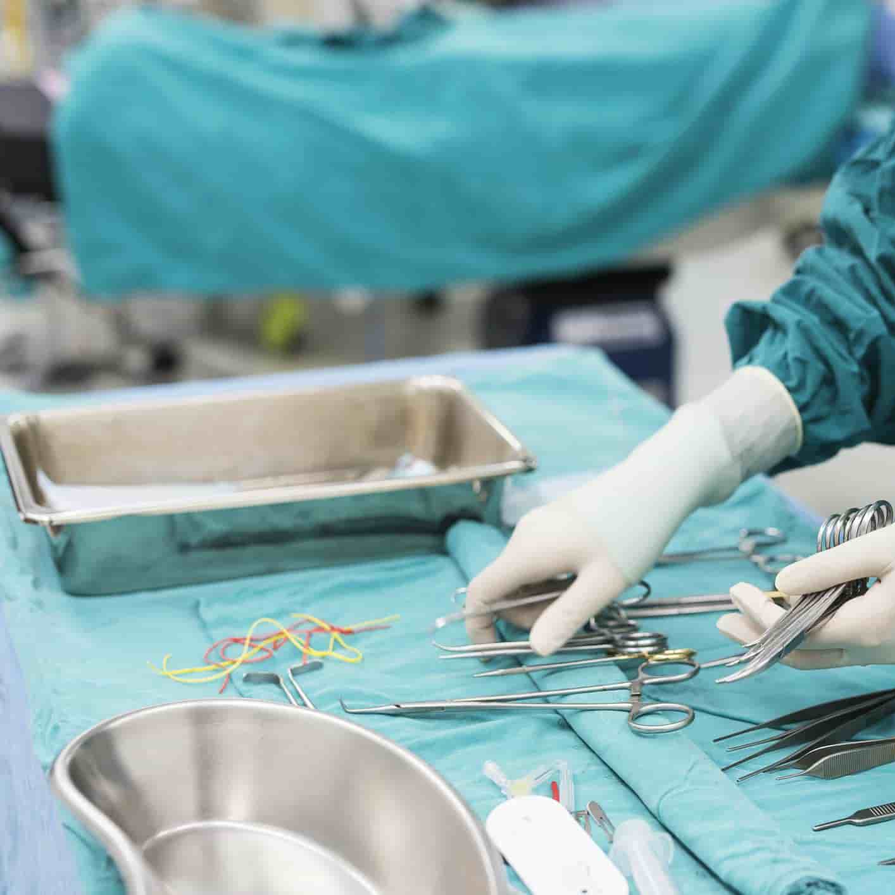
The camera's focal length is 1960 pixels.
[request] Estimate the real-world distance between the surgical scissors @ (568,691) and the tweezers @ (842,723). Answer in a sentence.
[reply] distance from the surgical scissors @ (568,691) to the tweezers @ (842,723) is roughly 141 millimeters
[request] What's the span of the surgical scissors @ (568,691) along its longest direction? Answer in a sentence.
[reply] Measured end to end, the surgical scissors @ (568,691) is approximately 174 millimeters.
